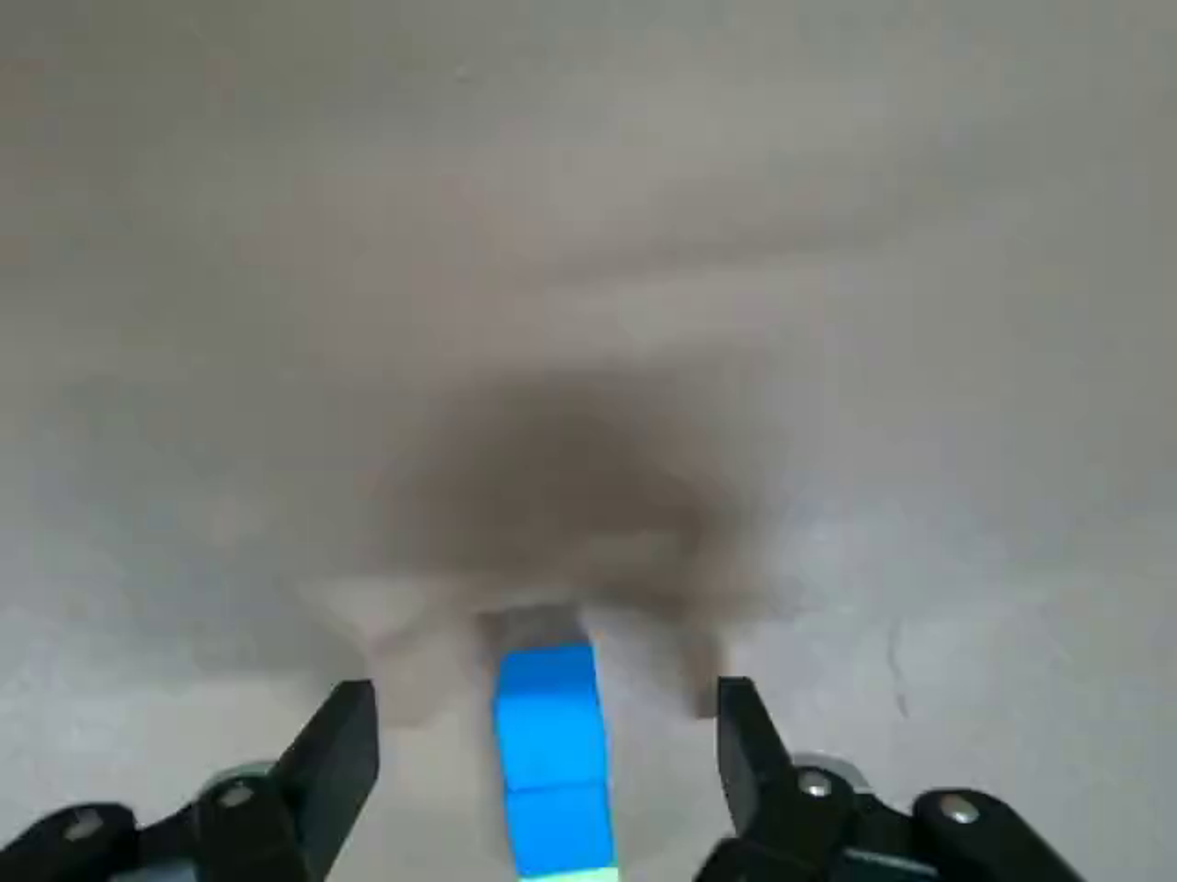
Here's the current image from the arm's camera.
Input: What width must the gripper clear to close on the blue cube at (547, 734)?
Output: The blue cube at (547, 734) is roughly 2.0 cm across.
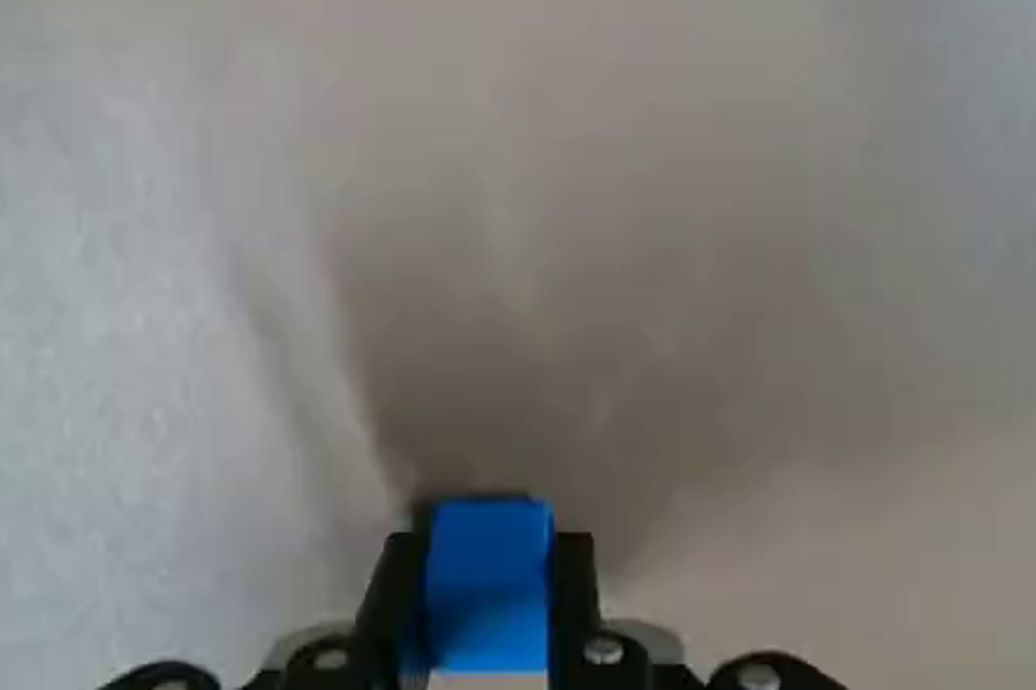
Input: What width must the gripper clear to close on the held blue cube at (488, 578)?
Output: The held blue cube at (488, 578) is roughly 1.9 cm across.
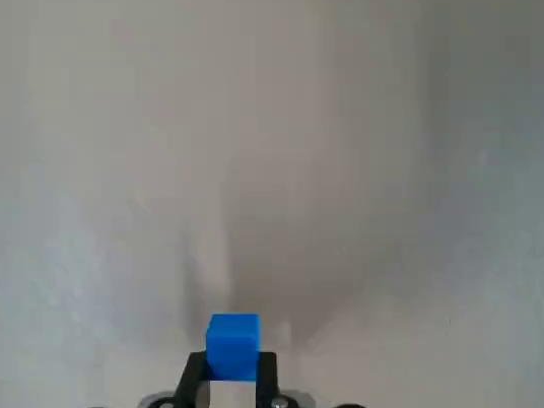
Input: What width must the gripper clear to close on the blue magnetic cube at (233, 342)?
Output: The blue magnetic cube at (233, 342) is roughly 1.9 cm across.
